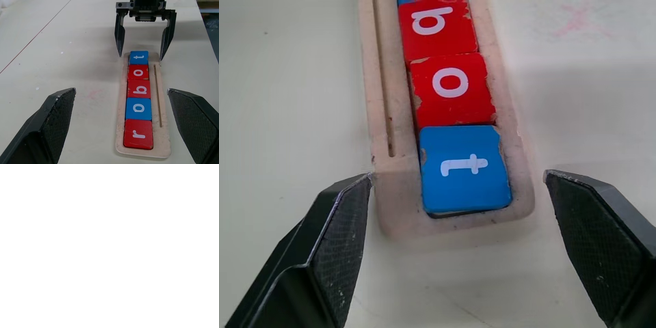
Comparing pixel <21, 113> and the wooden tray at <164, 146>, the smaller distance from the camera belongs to the wooden tray at <164, 146>.
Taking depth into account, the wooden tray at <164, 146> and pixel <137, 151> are 3 cm apart.
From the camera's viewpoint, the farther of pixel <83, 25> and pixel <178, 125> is pixel <83, 25>.
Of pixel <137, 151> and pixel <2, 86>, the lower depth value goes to pixel <137, 151>.
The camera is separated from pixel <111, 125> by 17 cm.
